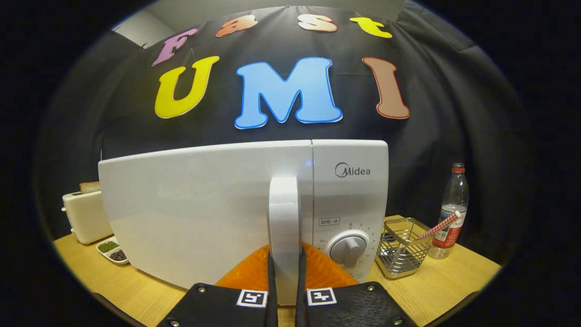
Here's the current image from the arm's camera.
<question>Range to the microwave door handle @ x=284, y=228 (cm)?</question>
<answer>10.4</answer>
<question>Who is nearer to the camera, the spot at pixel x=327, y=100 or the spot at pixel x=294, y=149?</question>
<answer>spot at pixel x=294, y=149</answer>
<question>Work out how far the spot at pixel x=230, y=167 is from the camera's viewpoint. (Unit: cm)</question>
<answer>13.4</answer>
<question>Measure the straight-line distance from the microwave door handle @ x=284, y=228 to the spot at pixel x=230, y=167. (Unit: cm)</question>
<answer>7.0</answer>
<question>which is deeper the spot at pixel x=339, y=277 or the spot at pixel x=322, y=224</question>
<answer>spot at pixel x=322, y=224</answer>
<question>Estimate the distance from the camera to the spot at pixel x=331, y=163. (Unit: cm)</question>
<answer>13.3</answer>
